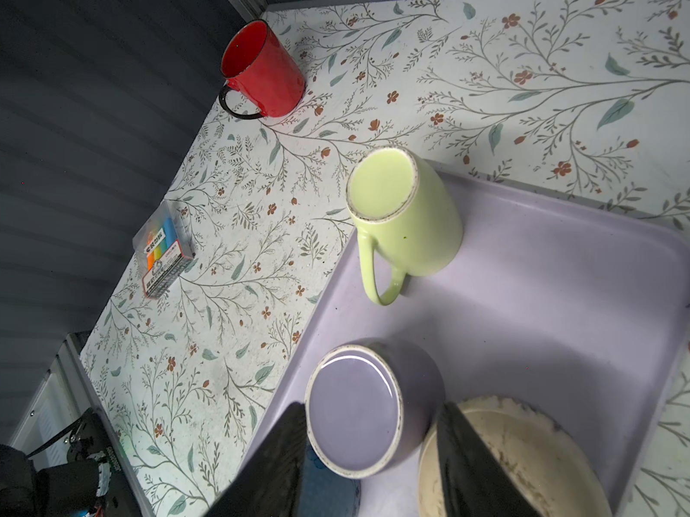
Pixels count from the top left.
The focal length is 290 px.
Would it be a mistake to say the pale yellow-green mug located at <400, 203> is farther from the camera than the dark handle? yes
After a pan to centre the dark handle that goes twice as far as needed, on which side of centre does the dark handle end up, left or right? right
If the image were flipped only top to bottom, which side of the pale yellow-green mug located at <400, 203> would the dark handle be on, left or right? left
Compared with the dark handle, does the pale yellow-green mug located at <400, 203> need the focus ring turned more toward infinity? no
If someone said the red mug located at <259, 69> is to the right of the pale yellow-green mug located at <400, 203> in this photo, would they be wrong? yes
In OpenGL-style texture coordinates with v = 0 at the bottom of the image, which has the greater v, the pale yellow-green mug located at <400, 203> or the red mug located at <259, 69>? the red mug
